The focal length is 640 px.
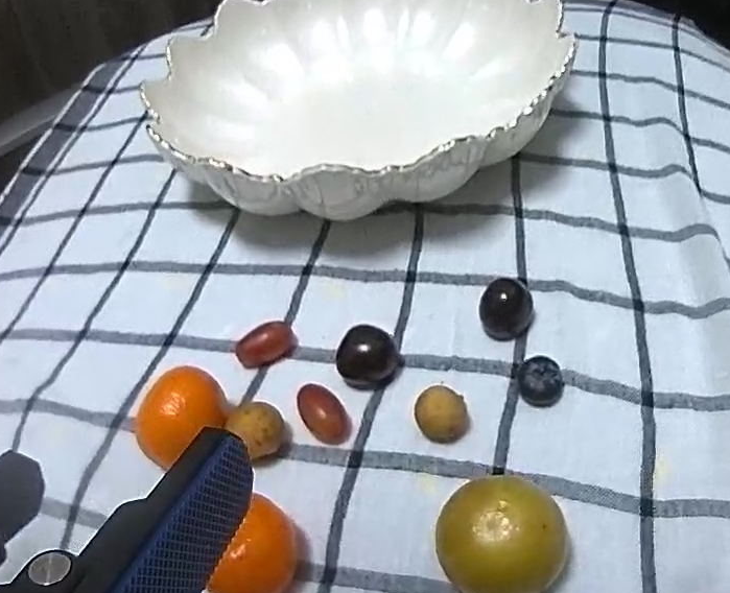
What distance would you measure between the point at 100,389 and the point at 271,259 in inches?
4.82

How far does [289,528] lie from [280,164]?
24.9 centimetres

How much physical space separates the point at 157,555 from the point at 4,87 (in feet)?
2.337

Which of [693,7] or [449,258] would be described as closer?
[449,258]

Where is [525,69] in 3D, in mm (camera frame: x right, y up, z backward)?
(105, 153, -406)

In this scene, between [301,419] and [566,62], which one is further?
[566,62]

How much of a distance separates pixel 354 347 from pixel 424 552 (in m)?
0.096

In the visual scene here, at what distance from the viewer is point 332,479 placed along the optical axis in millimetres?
270

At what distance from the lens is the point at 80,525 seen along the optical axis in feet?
0.877

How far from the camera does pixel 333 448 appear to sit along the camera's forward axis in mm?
280

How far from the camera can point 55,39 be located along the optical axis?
61.9 centimetres

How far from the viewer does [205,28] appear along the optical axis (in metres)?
0.593

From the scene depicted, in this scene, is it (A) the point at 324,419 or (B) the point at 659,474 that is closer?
(B) the point at 659,474

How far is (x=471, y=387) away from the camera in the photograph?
0.288 metres

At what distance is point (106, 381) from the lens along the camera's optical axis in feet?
1.071

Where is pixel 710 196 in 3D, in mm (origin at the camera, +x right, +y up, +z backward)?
(197, 56, -329)

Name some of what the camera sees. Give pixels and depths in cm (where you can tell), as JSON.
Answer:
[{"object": "white scalloped bowl", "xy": [256, 164]}, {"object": "blueberry", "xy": [541, 380], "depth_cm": 27.0}, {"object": "yellow-green citrus", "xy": [501, 540], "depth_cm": 20.0}]

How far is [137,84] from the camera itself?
0.533 m
